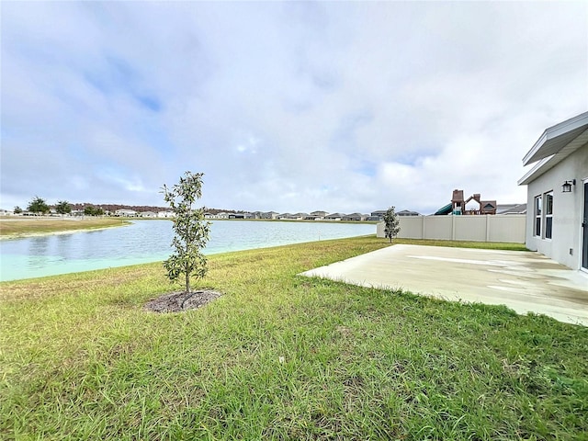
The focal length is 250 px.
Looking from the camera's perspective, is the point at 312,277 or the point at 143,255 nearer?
the point at 312,277

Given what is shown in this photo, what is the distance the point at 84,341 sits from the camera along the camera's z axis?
271 cm

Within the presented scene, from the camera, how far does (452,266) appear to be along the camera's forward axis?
20.8 ft

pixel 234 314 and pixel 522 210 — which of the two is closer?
pixel 234 314

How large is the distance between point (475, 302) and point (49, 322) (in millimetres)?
5940

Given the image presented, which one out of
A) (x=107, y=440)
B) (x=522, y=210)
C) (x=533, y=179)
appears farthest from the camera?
(x=522, y=210)

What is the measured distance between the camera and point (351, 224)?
46125 mm

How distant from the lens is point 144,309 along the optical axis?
12.4ft

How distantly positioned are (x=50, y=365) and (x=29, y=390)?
0.34 m

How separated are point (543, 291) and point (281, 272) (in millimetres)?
4901

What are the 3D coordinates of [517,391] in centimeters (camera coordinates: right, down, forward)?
(166, 127, 183)

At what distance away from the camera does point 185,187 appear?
4.07 metres

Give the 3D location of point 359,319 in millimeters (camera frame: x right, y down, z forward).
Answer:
(838, 1260, 3150)

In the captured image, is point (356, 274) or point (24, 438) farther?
point (356, 274)

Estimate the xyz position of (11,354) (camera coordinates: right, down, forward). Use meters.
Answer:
(-2.87, 1.36, 2.51)

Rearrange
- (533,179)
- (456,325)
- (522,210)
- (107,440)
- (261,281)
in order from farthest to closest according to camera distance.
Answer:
(522,210) → (533,179) → (261,281) → (456,325) → (107,440)

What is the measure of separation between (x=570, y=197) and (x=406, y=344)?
22.9 ft

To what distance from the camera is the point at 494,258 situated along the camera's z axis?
24.8 ft

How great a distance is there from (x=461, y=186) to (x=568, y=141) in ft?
62.7

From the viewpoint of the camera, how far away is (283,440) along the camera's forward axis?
1523 millimetres

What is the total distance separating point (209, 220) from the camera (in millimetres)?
4191

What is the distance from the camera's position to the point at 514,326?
111 inches

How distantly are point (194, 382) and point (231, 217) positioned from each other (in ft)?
240
